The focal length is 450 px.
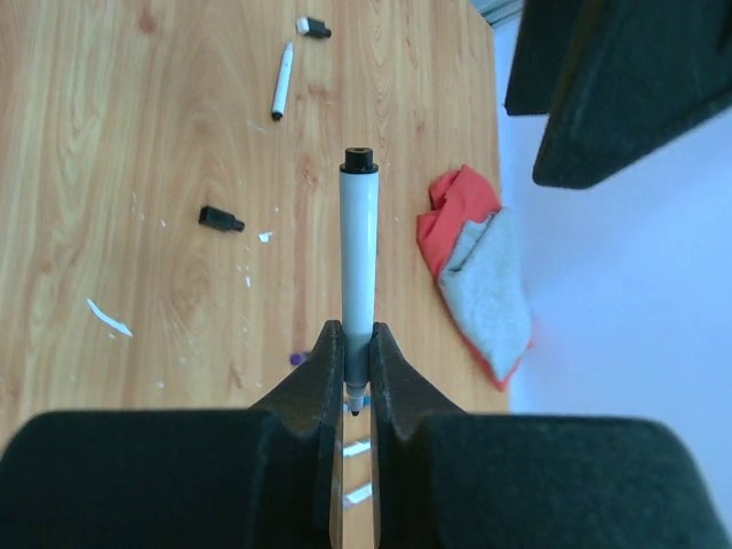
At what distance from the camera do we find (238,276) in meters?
0.35

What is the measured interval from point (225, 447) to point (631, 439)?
0.099 ft

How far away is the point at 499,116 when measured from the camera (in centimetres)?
79.0

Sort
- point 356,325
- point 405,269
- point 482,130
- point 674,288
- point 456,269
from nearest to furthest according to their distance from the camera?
1. point 356,325
2. point 405,269
3. point 456,269
4. point 674,288
5. point 482,130

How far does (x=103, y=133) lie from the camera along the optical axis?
0.28 m

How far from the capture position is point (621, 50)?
8.0 cm

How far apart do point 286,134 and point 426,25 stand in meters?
0.35

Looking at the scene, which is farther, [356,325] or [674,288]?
[674,288]

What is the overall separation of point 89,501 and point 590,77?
97 millimetres

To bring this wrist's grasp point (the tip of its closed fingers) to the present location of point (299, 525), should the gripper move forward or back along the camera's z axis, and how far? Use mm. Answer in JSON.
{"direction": "back", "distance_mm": 101}

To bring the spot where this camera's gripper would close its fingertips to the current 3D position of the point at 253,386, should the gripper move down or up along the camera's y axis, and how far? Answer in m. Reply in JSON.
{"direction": "down", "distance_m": 0.070}

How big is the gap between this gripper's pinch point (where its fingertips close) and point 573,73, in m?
0.10

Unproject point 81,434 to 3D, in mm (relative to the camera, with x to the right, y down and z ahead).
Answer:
(-21, 12, 33)

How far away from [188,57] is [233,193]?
10.6 cm

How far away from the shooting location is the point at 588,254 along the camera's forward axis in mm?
678

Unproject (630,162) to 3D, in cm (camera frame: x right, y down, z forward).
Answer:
(5.7, -2.3, 9.3)

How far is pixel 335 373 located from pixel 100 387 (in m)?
0.23

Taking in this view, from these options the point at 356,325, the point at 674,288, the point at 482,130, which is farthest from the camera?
the point at 482,130

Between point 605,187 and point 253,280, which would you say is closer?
point 253,280

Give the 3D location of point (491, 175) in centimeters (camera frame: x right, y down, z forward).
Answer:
(21.2, -15.8, 73.1)

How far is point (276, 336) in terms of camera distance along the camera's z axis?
370 millimetres

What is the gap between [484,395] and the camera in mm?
633

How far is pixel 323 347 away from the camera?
0.12m

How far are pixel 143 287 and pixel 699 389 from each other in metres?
0.66

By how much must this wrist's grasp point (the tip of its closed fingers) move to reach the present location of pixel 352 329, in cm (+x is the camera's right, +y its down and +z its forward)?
(0.4, -0.3, -2.1)

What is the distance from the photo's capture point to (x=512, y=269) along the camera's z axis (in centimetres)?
63.2

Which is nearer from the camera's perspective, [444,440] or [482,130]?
[444,440]
